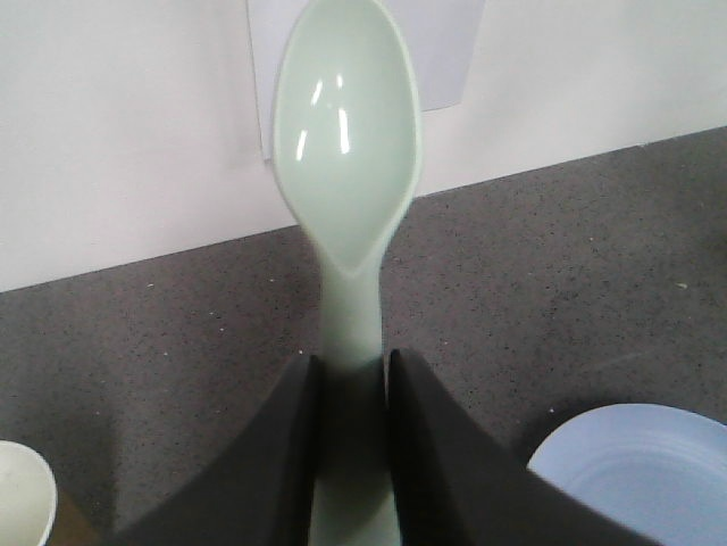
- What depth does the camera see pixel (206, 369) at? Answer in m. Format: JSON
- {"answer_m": 0.486}
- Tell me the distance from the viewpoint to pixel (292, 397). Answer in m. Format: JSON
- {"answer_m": 0.094}
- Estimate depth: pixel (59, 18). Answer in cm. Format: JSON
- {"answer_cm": 38.6}
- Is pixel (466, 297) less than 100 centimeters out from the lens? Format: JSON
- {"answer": true}
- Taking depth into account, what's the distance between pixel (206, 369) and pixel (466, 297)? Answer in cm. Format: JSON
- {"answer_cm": 24.6}
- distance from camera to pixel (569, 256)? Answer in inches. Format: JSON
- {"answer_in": 22.2}
